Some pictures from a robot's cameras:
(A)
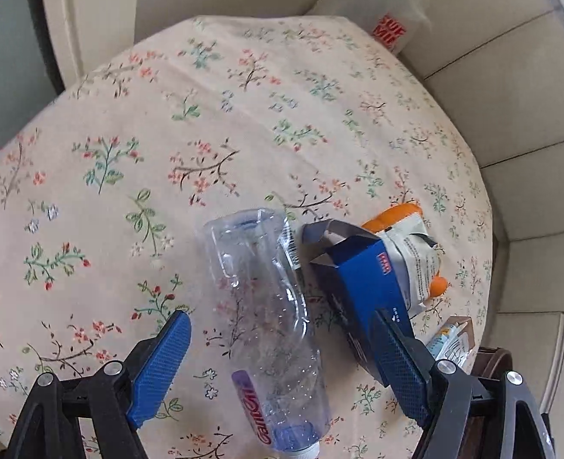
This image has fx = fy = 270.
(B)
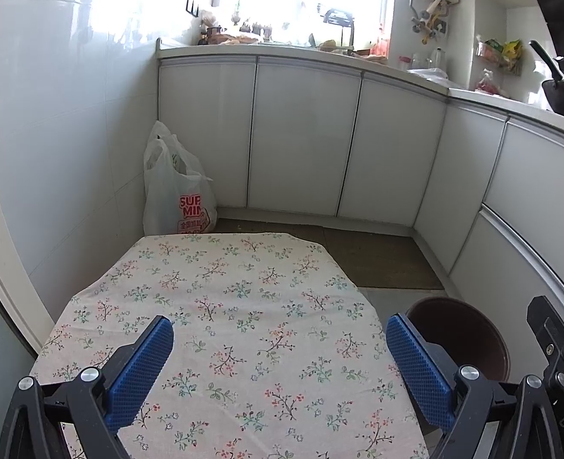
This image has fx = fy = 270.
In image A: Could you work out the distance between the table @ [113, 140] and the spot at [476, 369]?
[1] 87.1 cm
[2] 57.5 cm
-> 2
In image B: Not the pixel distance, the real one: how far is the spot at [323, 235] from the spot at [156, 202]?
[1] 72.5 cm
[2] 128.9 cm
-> 1
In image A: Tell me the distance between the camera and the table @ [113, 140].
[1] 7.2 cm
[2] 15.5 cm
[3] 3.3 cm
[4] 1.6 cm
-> 2
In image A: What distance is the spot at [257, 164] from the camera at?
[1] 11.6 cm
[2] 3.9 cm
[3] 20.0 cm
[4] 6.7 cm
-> 3
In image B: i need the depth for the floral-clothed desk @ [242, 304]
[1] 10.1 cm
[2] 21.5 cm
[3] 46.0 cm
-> 3
